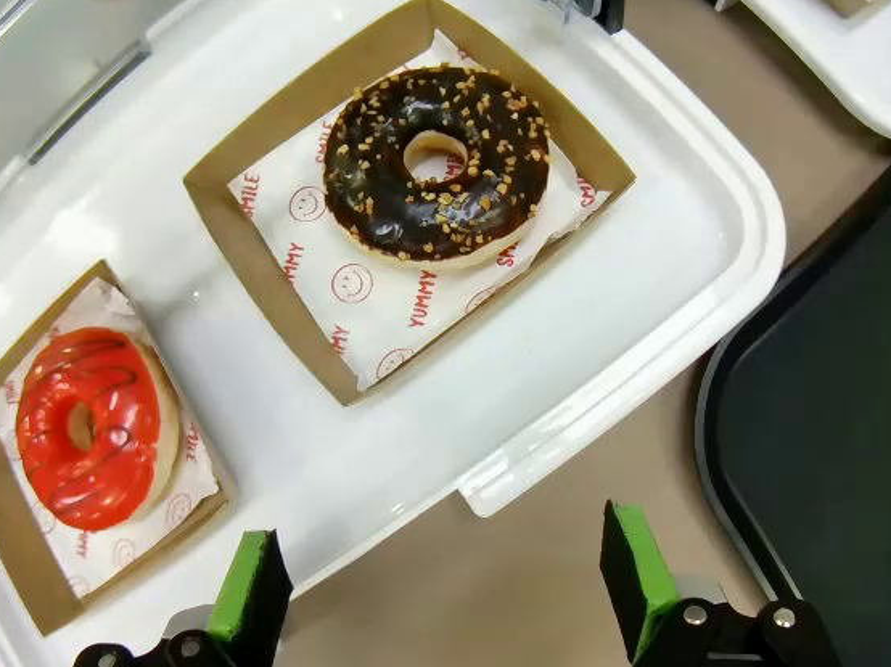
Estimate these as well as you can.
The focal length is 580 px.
Q: How much is the distance from the chocolate donut located at x=451, y=224 to the white tray located at x=533, y=378 (inches)? Format: JSON
A: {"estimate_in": 2.7}
Q: How wide is the chocolate donut located at x=451, y=224, for grasping purposes (inches)? Format: JSON
A: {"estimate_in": 3.5}
Q: the depth at the chocolate donut located at x=451, y=224 (inches)? Format: JSON
A: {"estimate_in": 8.2}
